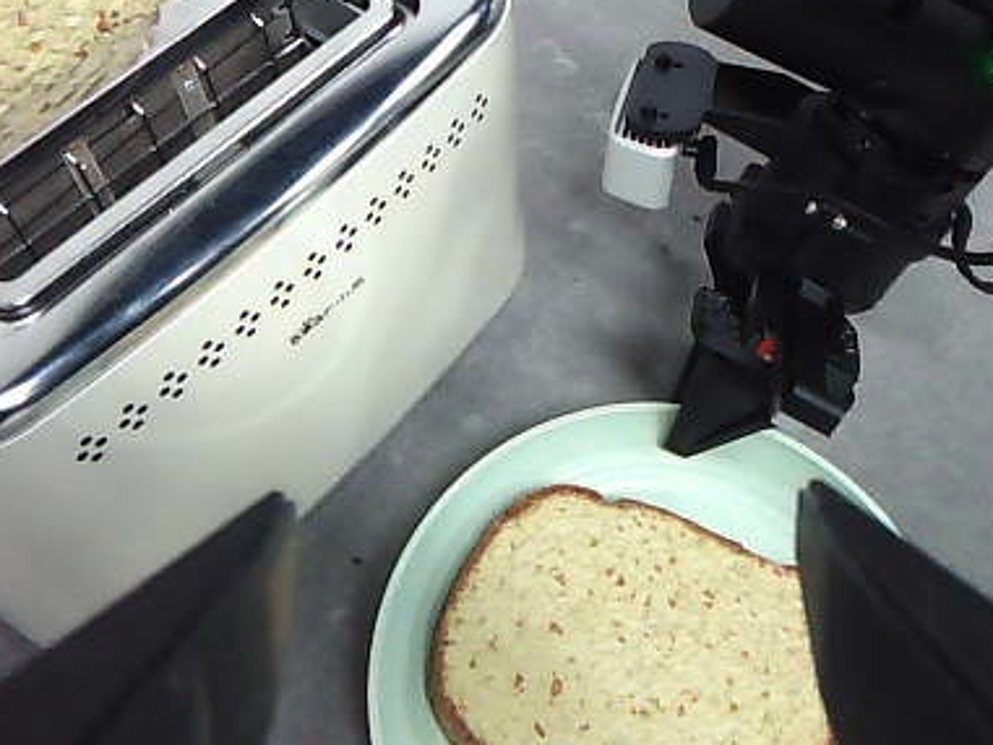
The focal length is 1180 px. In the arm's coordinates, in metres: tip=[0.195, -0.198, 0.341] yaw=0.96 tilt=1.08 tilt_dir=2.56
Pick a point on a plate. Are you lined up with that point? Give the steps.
Plate: at (389, 678)
Going straight down, the gripper lands: below the image
Error right in the image ≈ -0.078 m
Error up in the image ≈ 0.103 m
Image right, in the arm's axes = (cos(yaw), sin(yaw)) = (cos(0.96), sin(0.96)) = (0.574, 0.819)
Image up, in the arm's axes = (-sin(yaw), cos(yaw)) = (-0.819, 0.574)
Move = error right × image right + error up × image up = -0.078 × (0.574, 0.819) + 0.103 × (-0.819, 0.574) = (-0.129, -0.005) m
Target = tip + move = (0.195, -0.198) + (-0.129, -0.005) = (0.066, -0.203) m
Distance to move = √((-0.129)² + (-0.005)²) = 0.129 m
Lined up (within 0.02 m)? 0.129 ≥ 0.02, so no
